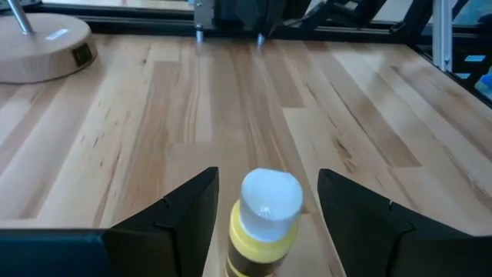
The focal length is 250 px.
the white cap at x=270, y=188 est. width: 0.025 meters
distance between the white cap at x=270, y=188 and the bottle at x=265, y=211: 0.010 meters
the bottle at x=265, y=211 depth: 0.102 meters
